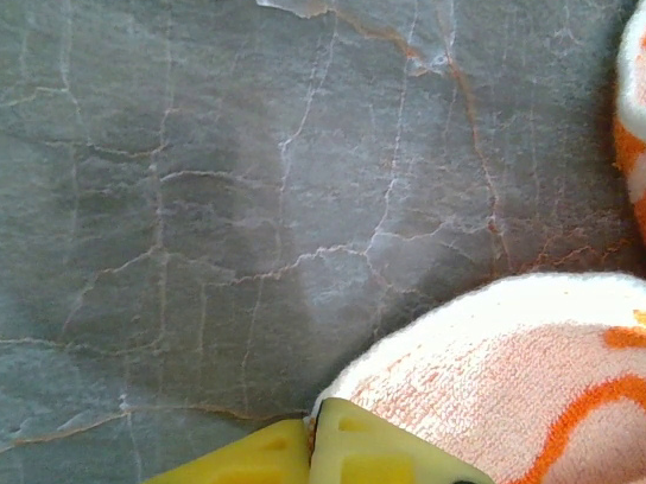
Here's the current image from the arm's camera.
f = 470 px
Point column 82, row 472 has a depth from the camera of 0.083 m.
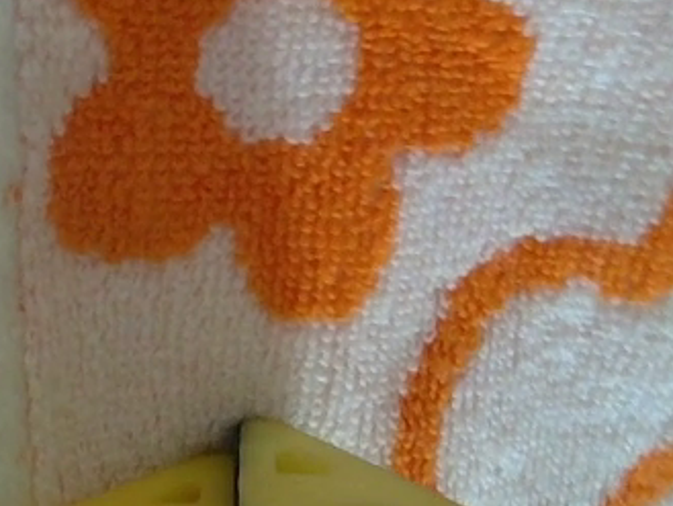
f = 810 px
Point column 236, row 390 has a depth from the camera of 0.089 m.
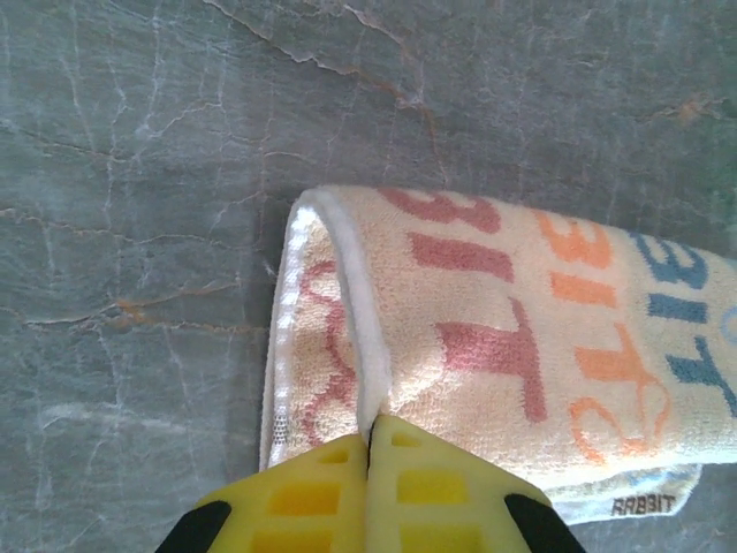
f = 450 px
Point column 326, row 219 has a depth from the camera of 0.125 m.
